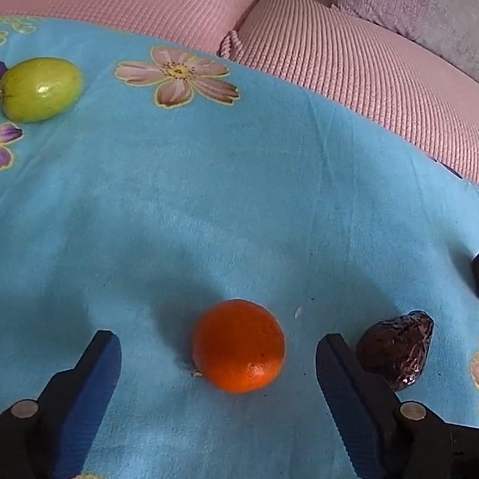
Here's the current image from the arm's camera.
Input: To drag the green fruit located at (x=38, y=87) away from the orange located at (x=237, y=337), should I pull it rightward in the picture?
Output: No.
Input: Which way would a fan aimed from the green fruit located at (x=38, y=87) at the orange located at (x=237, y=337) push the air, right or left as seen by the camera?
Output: Right.
